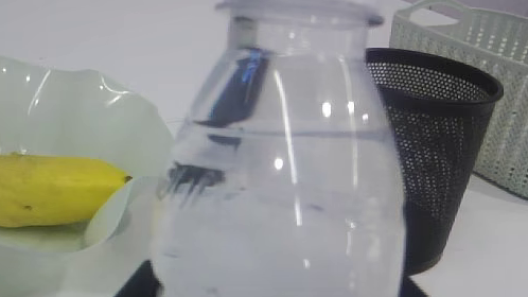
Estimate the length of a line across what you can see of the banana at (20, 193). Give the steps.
Physical size ≈ 3.7 cm
Endpoints: (17, 226), (25, 155)
Size in the image = √((25 − 17)² + (226 − 155)²) = 71 px
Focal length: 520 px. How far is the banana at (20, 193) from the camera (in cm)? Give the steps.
Depth = focal length × physical size ÷ size in the image = 520 × 3.7 ÷ 71 = 27.1 cm
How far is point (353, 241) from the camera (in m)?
0.085
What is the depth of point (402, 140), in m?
0.248
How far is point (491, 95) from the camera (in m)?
0.274
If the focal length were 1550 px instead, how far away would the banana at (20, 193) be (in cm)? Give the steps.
Depth = focal length × physical size ÷ size in the image = 1550 × 3.7 ÷ 71 = 80.8 cm
